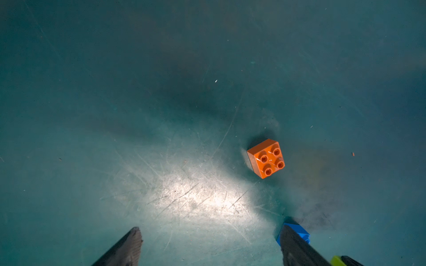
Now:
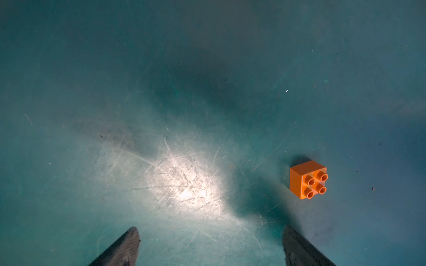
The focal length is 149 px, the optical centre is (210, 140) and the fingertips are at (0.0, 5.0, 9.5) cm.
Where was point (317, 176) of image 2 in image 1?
[271, 152]
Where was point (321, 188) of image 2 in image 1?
[278, 163]
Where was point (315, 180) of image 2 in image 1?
[268, 156]
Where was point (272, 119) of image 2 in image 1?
[211, 109]
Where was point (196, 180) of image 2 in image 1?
[156, 181]
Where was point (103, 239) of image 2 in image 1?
[85, 251]
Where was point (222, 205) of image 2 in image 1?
[189, 200]
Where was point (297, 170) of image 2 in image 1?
[252, 151]
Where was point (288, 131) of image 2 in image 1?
[232, 116]
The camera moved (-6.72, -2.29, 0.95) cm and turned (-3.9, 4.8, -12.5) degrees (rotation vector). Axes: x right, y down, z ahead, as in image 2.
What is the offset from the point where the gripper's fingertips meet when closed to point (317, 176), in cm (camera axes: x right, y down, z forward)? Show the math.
Same point in image 1: (271, 152)
Lens distortion: small
Corrected for the turn = (271, 152) rotated by (3.9, -4.8, 12.5) degrees = (254, 153)
Parallax in x = 254 - 317 = -63 px
Pixels from centre = 254 - 210 = 44 px
Depth = (focal length * move right - pixels from centre * move ahead) / parallax = (149 * (-6.72) - 44 * 0.95) / (-63) = (-1001.28 - 41.8) / (-63) = -1043.08 / (-63) = 16.6 cm
Right of the camera ~ 12.0 cm
Down from the camera ~ 3.7 cm
Offset = (right, down, depth) - fingertips = (12.0, 3.7, 16.6) - (0.0, 5.0, 9.5) = (12.0, -1.3, 7.1) cm
Between the fingers? no
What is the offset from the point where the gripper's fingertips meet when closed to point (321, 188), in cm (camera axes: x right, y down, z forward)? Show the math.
Same point in image 1: (278, 163)
Lens distortion: small
Corrected for the turn = (278, 163) rotated by (3.9, -4.8, 12.5) degrees = (258, 164)
Parallax in x = 258 - 321 = -63 px
Pixels from centre = 258 - 210 = 48 px
Depth = (focal length * move right - pixels from centre * move ahead) / parallax = (149 * (-6.72) - 48 * 0.95) / (-63) = (-1001.28 - 45.6) / (-63) = -1046.88 / (-63) = 16.6 cm
Right of the camera ~ 12.3 cm
Down from the camera ~ 5.1 cm
Offset = (right, down, depth) - fingertips = (12.3, 5.1, 16.6) - (0.0, 5.0, 9.5) = (12.3, 0.1, 7.1) cm
Between the fingers? no
